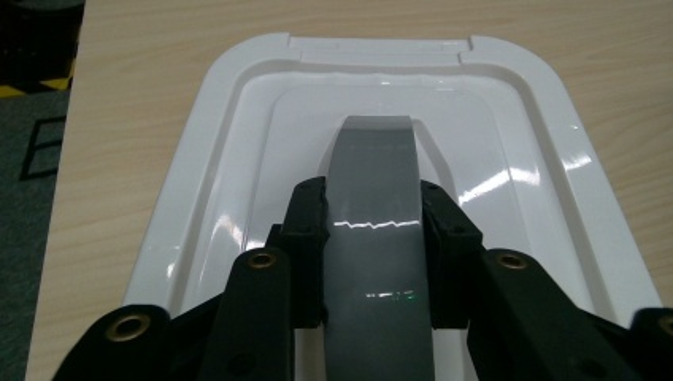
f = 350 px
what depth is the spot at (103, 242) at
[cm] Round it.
18 centimeters.

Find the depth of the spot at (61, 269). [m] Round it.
0.17 meters.

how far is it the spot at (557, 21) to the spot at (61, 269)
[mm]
400 millimeters.

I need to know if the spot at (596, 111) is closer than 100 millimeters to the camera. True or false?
False.

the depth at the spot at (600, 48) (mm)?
279 millimeters.

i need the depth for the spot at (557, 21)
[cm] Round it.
30 centimeters.

